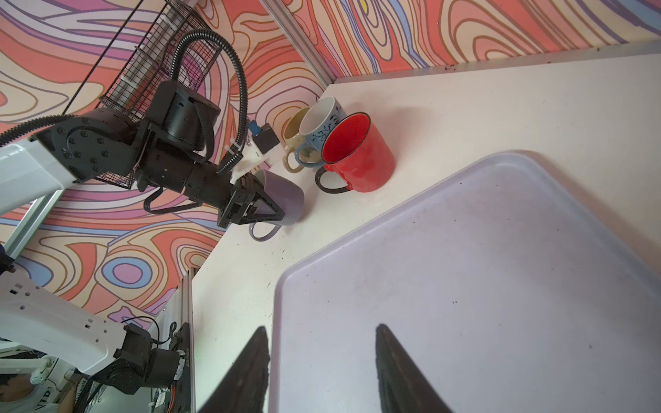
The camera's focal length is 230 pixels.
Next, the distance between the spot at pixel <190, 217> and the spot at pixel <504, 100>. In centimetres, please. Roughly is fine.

Taking depth into account, the spot at pixel <190, 217> and the spot at pixel <504, 100> are 77 cm apart.

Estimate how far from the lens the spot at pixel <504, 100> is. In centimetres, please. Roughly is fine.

The distance from the camera to the spot at pixel <504, 100> is 30 cm.

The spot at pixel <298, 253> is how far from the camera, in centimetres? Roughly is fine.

The range from the camera to the spot at pixel <298, 253> is 42 cm.

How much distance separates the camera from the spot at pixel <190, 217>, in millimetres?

The camera is separated from the spot at pixel <190, 217> by 712 mm.

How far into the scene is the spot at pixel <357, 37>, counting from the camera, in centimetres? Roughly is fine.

The camera sees the spot at pixel <357, 37> at a depth of 53 cm.

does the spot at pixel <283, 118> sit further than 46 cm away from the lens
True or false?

True.

